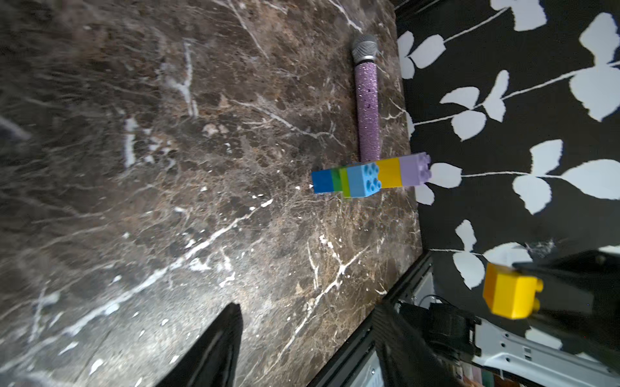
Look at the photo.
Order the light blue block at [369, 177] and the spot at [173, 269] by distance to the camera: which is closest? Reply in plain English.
In this photo, of the light blue block at [369, 177] and the spot at [173, 269], the one closer to the camera is the spot at [173, 269].

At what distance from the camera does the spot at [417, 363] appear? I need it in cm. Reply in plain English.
Along the camera's viewing axis, the spot at [417, 363] is 6.2 cm out.

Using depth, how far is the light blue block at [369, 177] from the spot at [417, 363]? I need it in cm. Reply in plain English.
The Euclidean distance from the light blue block at [369, 177] to the spot at [417, 363] measures 18.3 cm.

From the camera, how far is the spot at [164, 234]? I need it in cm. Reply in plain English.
Relative to the camera, the spot at [164, 234] sits at a depth of 19.5 cm.

